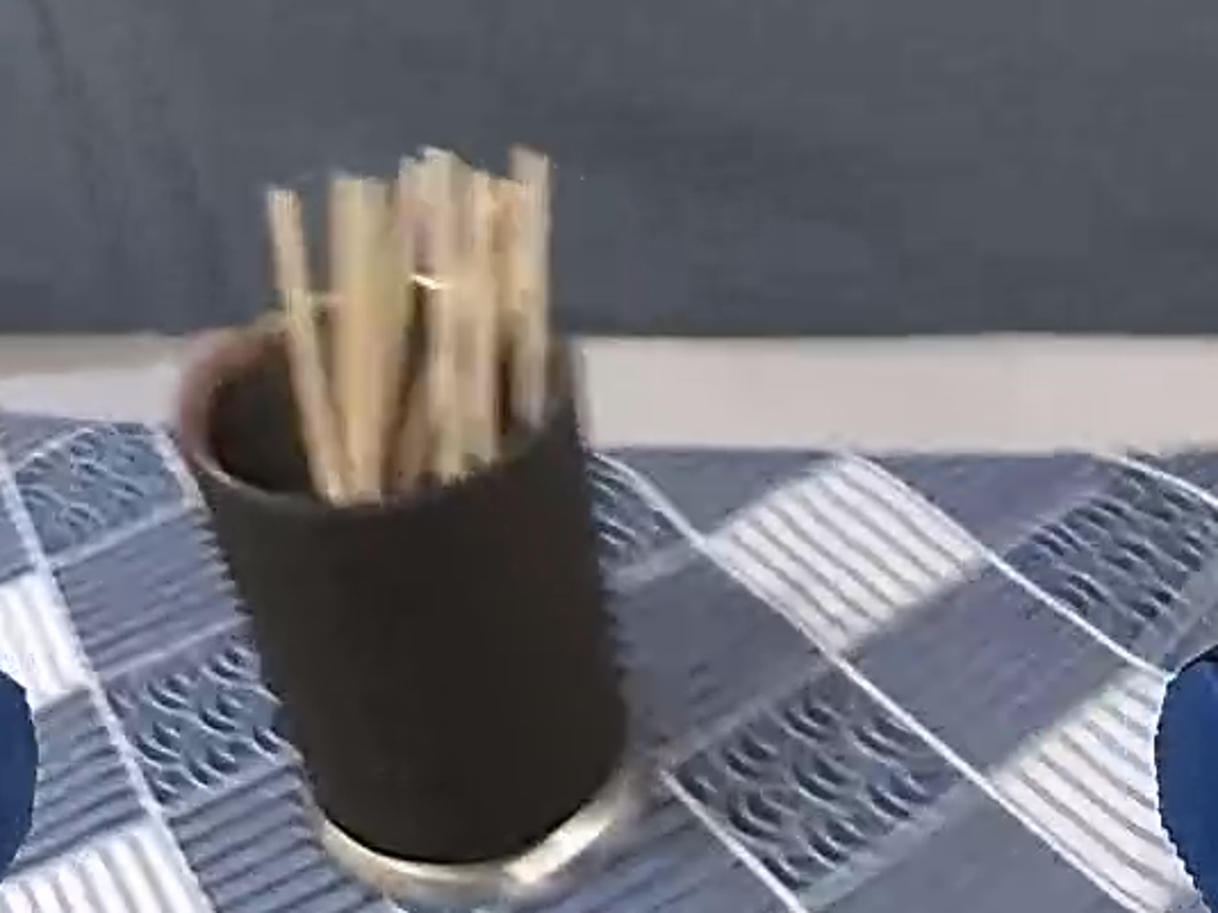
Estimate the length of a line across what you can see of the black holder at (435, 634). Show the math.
Real size ≈ 9.4 cm
Edges: (255, 632), (599, 573)
Size in pixels = sqrt((599 - 255)^2 + (632 - 573)^2) = 349 px
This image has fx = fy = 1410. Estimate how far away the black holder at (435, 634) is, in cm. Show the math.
Depth = focal length * real size / size in pixels = 1410 * 9.4 / 349 = 38.0 cm
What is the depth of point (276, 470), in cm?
39.9
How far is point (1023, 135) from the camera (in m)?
0.532
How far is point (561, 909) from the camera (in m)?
0.396
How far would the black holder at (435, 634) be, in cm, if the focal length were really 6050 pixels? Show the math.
Depth = focal length * real size / size in pixels = 6050 * 9.4 / 349 = 163.0 cm
